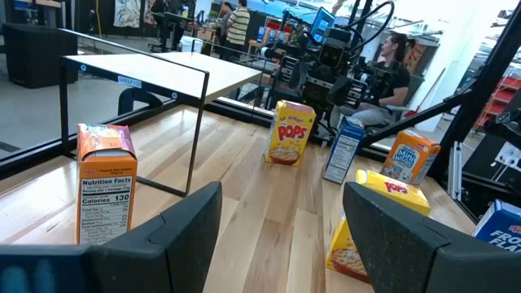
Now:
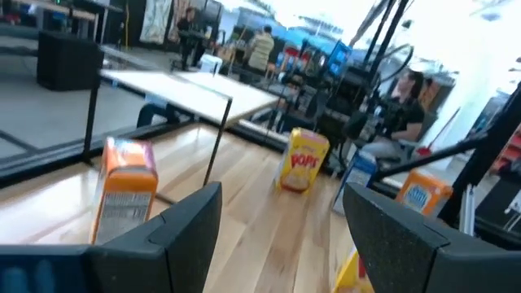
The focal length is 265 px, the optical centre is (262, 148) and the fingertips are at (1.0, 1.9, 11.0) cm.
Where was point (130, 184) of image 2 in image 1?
[107, 168]
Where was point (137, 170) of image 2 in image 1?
[113, 153]
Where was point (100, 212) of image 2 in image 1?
[80, 201]
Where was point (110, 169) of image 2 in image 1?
[83, 155]
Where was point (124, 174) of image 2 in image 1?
[98, 158]
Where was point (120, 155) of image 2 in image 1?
[93, 139]
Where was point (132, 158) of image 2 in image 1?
[107, 141]
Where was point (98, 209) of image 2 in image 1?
[77, 198]
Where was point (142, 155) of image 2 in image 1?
[117, 137]
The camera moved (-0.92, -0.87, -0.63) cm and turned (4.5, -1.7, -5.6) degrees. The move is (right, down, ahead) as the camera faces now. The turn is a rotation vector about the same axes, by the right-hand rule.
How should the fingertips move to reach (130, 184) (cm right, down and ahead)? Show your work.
In image 1: (107, 168)
Lens distortion: small
With the camera's turn undone = (107, 168) rotated by (-4.5, 1.7, 5.6) degrees = (114, 174)
Parallax in x = 114 - 130 = -16 px
Pixels from centre = 114 - 262 = -148 px
Depth = (focal length × move right - pixels from centre × move ahead) / parallax = (265 × (-0.92) - (-148) × (-0.63)) / (-16) = (-243.8 - 93.24) / (-16) = -337.04 / (-16) = 21.1 cm
Right of the camera = (x - centre x) × depth / focal length = (130 - 262) × 21.1 / 265 = -10.5 cm
Down from the camera = (y - centre y) × depth / focal length = (184 - 148) × 21.1 / 265 = 2.9 cm
From the fingertips = (right, down, depth) - fingertips = (-10.5, 2.9, 21.1) - (1.0, 1.9, 11.0) = (-11.5, 1.0, 10.1) cm
Between the fingers? no
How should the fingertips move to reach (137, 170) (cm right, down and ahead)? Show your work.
In image 1: (113, 153)
Lens distortion: small
With the camera's turn undone = (113, 153) rotated by (-4.5, 1.7, 5.6) degrees = (122, 160)
Parallax in x = 122 - 137 = -15 px
Pixels from centre = 122 - 262 = -140 px
Depth = (focal length × move right - pixels from centre × move ahead) / parallax = (265 × (-0.92) - (-140) × (-0.63)) / (-15) = (-243.8 - 88.2) / (-15) = -332 / (-15) = 22.1 cm
Right of the camera = (x - centre x) × depth / focal length = (137 - 262) × 22.1 / 265 = -10.4 cm
Down from the camera = (y - centre y) × depth / focal length = (170 - 148) × 22.1 / 265 = 1.8 cm
From the fingertips = (right, down, depth) - fingertips = (-10.4, 1.8, 22.1) - (1.0, 1.9, 11.0) = (-11.4, -0.1, 11.1) cm
Between the fingers? no
